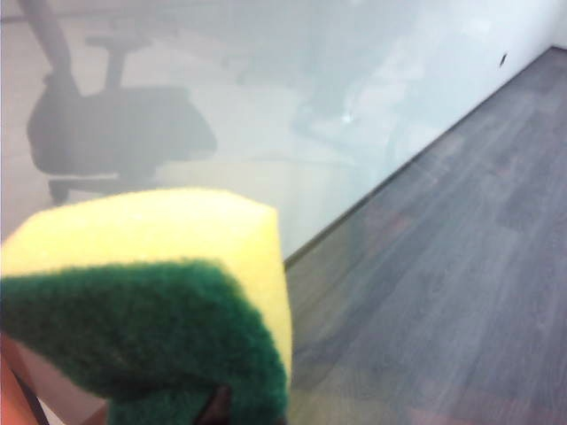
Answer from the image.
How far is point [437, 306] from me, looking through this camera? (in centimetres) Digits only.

139.5

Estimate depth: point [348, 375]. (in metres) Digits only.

1.160

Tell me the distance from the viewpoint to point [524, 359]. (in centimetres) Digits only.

124.6

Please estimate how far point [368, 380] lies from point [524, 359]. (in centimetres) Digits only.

51.1

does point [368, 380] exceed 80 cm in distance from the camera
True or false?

True.

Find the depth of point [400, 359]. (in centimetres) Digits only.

121.7

